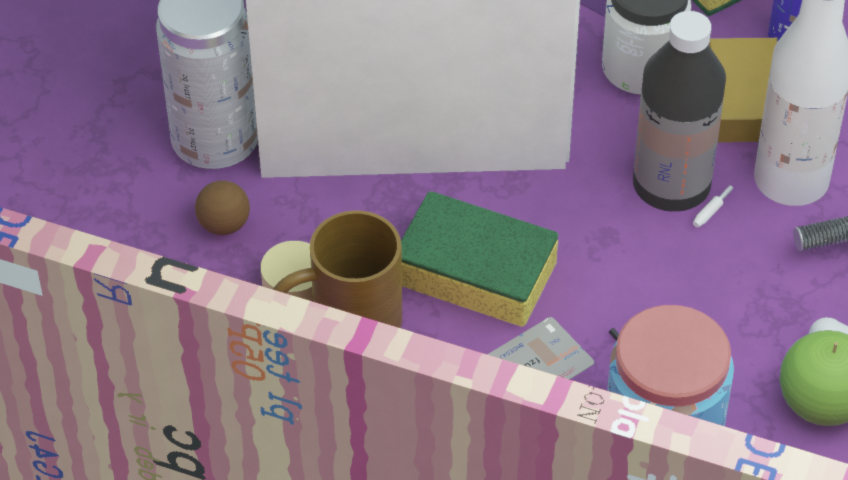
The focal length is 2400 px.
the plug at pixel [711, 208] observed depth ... 6.1 ft
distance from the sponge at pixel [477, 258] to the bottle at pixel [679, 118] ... 0.6 ft
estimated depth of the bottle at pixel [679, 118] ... 5.9 ft
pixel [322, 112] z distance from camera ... 6.1 ft
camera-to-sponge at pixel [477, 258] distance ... 5.9 ft
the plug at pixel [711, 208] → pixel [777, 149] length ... 0.2 ft
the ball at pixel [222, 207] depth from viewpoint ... 6.0 ft
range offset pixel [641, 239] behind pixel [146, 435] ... 2.2 ft
